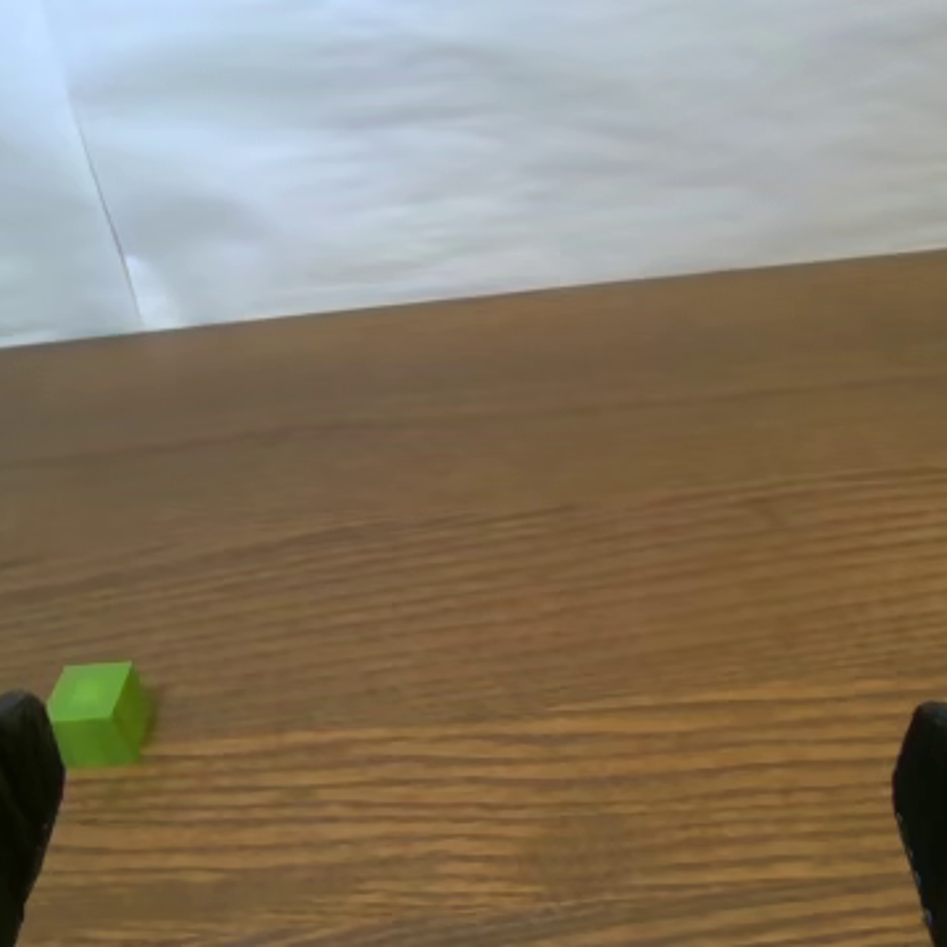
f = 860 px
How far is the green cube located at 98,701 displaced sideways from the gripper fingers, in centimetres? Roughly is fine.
Left 14 cm.
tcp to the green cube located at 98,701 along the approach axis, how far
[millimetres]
131 mm.
